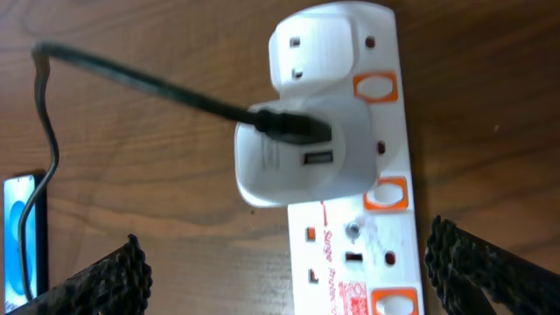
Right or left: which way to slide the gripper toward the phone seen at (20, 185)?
left

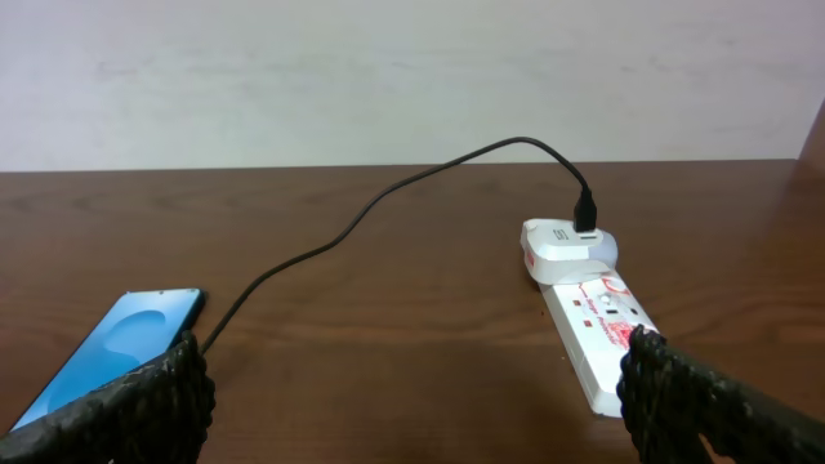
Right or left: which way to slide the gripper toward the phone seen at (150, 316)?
left

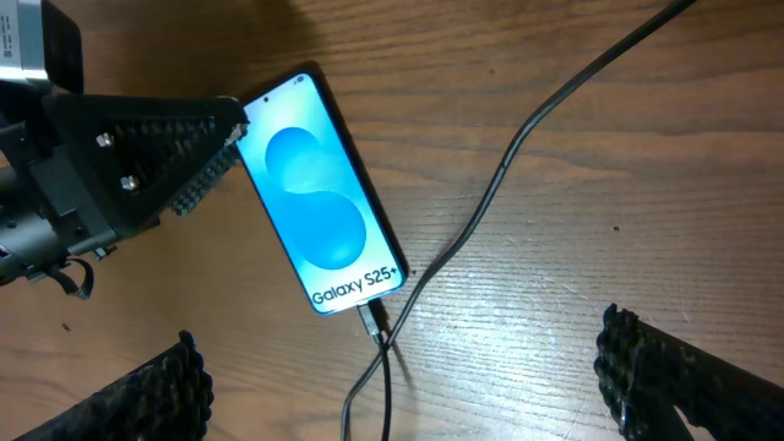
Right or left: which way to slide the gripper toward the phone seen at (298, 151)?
left

